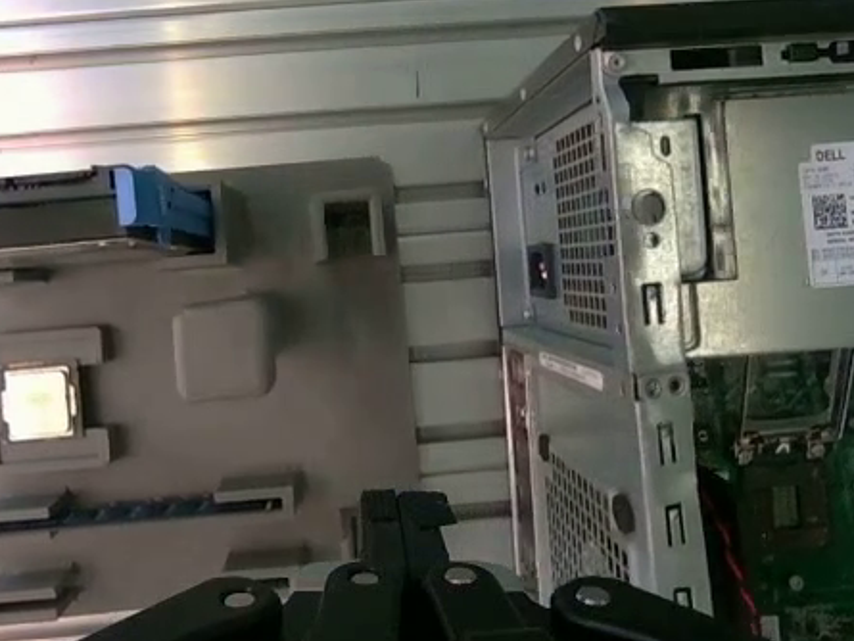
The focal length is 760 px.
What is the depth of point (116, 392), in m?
0.364
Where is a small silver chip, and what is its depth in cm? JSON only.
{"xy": [41, 392], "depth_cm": 35.2}
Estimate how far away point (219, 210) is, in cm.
33.3
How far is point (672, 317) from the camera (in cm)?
20.9
